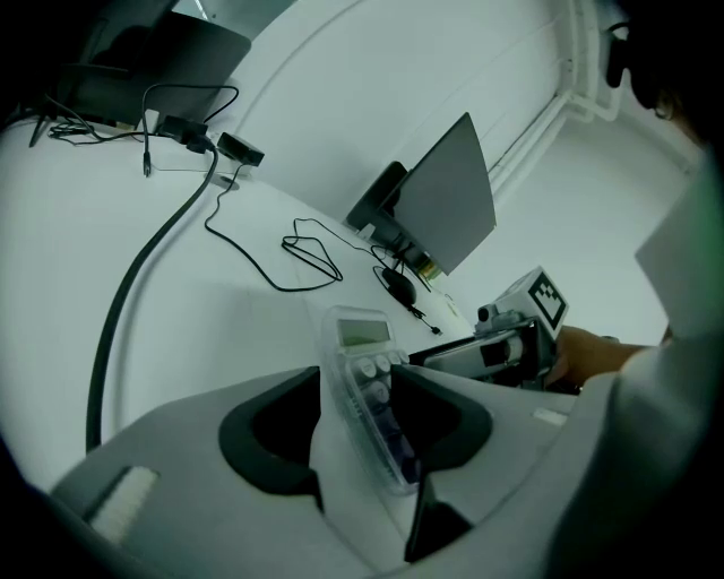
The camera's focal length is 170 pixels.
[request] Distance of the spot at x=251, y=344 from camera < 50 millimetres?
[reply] No.
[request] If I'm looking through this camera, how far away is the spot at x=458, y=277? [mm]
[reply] 1059 millimetres.
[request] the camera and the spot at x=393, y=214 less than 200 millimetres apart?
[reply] No.
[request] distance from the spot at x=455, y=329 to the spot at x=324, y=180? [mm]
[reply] 672 millimetres.
